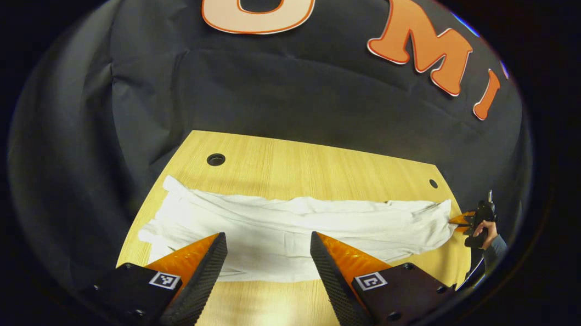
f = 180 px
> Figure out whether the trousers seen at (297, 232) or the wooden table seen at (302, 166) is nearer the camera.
the trousers
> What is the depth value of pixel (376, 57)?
around 32.5 cm
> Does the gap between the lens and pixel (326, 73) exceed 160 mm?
yes
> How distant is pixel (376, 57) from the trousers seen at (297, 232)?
around 50.7 cm
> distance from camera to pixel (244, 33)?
around 28.2 cm
